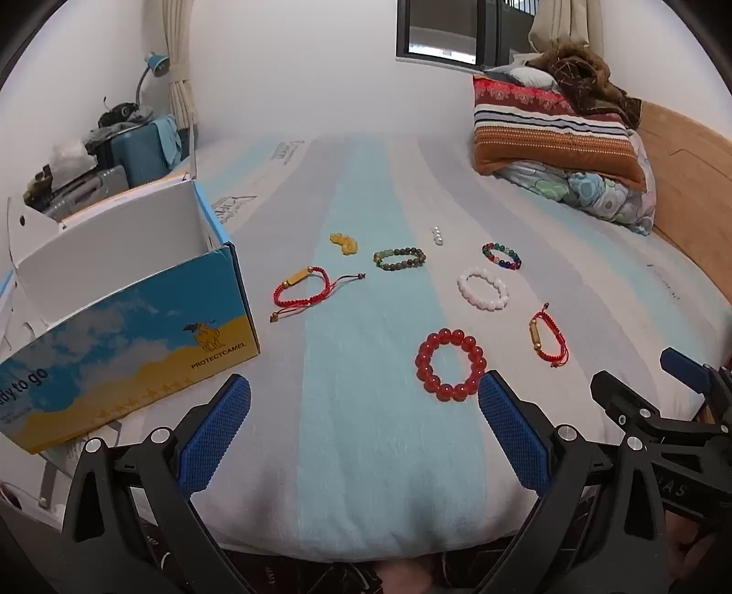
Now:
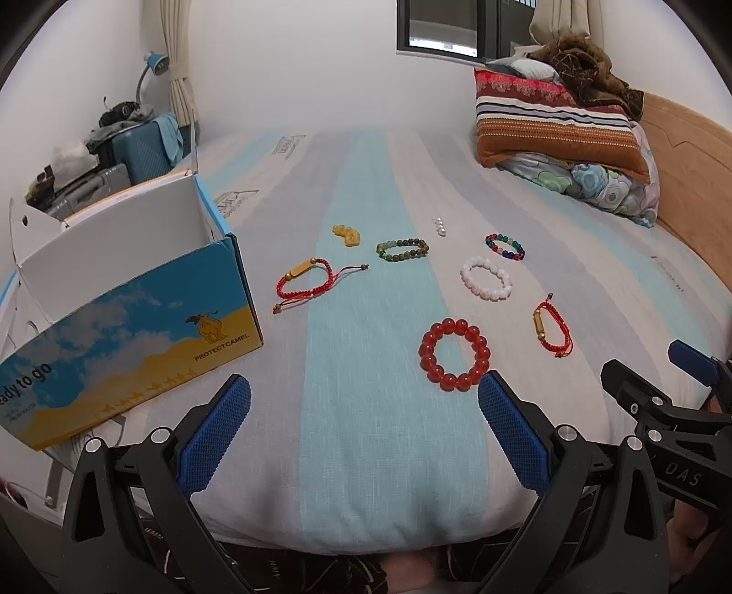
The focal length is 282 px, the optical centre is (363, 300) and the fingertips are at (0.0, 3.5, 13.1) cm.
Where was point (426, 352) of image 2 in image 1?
[422, 362]
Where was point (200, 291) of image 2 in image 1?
[198, 300]
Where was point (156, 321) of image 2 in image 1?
[153, 329]
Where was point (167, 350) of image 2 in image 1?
[164, 357]
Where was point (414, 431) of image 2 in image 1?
[411, 441]
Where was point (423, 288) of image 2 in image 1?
[420, 298]
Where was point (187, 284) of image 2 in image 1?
[186, 294]
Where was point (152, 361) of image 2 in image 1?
[148, 369]
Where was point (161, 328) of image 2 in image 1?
[158, 336]
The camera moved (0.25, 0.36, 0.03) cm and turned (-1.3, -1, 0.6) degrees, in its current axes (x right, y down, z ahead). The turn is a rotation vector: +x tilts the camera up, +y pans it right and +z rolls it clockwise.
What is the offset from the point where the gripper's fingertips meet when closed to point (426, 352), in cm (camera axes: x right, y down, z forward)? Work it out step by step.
In image 1: (422, 362)
Lens distortion: small
Without the rotation = (422, 362) rotated by (1.3, 1, -0.6) degrees = (427, 355)
Shift in y = 355 − 352 = 3 px, too small to triangulate
Estimated depth ≈ 24.4 cm
Right of the camera ≈ 5.6 cm
Down from the camera ≈ 4.7 cm
Offset = (right, down, depth) − fingertips = (5.6, 4.7, 24.4) − (0.0, 3.5, 13.1) = (5.6, 1.2, 11.3) cm
Between the fingers? no
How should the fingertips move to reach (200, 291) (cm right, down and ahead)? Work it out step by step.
In image 1: (198, 300)
Lens distortion: too large to triangulate
Estimated depth ≈ 17.8 cm
Right of the camera ≈ -11.7 cm
Down from the camera ≈ -0.6 cm
Offset = (right, down, depth) − fingertips = (-11.7, -0.6, 17.8) − (0.0, 3.5, 13.1) = (-11.7, -4.1, 4.7) cm
Between the fingers? no
